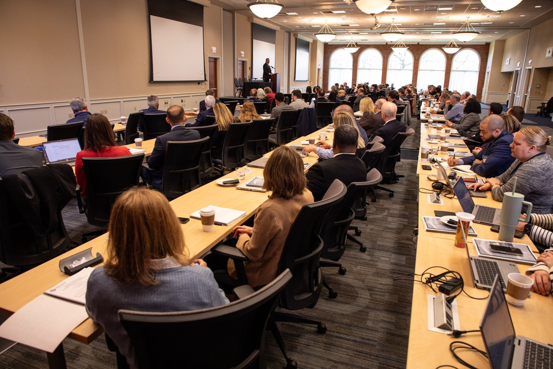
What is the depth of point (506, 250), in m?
1.989
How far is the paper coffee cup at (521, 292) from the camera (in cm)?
152.9
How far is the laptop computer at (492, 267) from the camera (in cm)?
178.0
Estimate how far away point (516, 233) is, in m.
2.250
